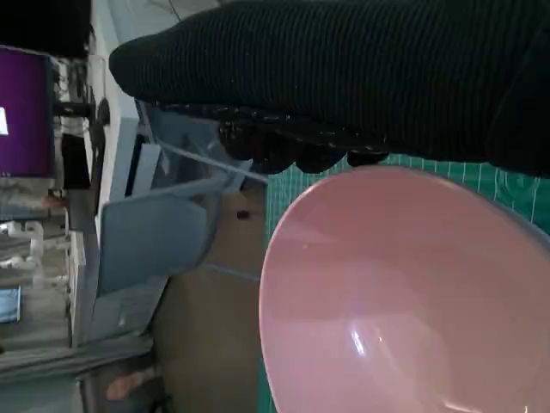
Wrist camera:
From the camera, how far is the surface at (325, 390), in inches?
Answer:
Estimated at 6.2 in.
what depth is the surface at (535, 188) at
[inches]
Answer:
Roughly 9.8 in.
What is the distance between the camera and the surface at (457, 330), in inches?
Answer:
Depth: 5.2 in.
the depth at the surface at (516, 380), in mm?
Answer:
I'd estimate 115 mm.
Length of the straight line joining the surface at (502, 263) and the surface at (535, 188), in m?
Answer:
About 0.182 m apart.
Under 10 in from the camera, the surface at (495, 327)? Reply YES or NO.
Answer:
YES
